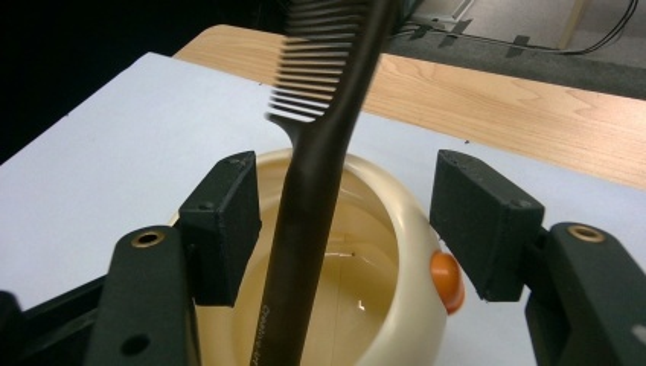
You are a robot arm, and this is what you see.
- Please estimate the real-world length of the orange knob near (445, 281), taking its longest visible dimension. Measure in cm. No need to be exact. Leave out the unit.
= 2
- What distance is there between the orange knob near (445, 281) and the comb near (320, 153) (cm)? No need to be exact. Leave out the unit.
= 5
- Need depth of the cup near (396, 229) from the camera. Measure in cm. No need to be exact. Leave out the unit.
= 10
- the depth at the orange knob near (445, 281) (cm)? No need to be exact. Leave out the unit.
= 9
